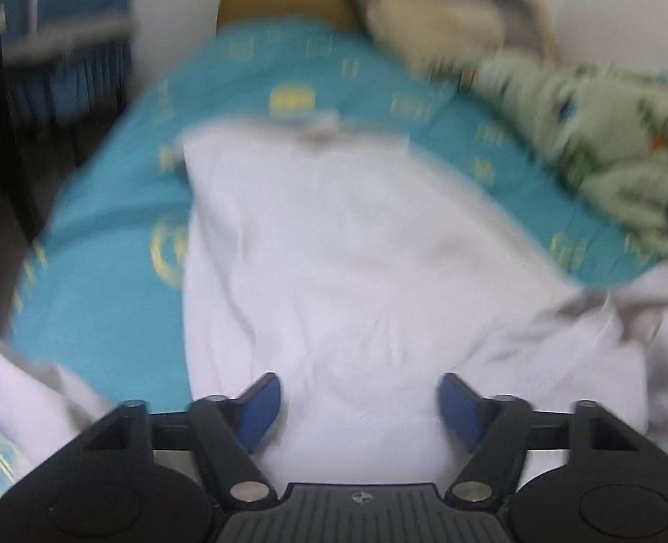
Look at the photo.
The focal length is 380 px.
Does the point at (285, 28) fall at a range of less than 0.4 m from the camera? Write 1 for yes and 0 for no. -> 0
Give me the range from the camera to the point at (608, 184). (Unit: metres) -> Approx. 0.466 m.
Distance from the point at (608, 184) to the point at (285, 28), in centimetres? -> Approx. 83.8 cm.
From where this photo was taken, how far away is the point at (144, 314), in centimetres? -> Approx. 24.4 cm.
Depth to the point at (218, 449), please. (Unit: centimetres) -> Approx. 7.4 cm.
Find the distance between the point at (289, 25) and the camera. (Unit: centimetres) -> Approx. 87.1 cm.
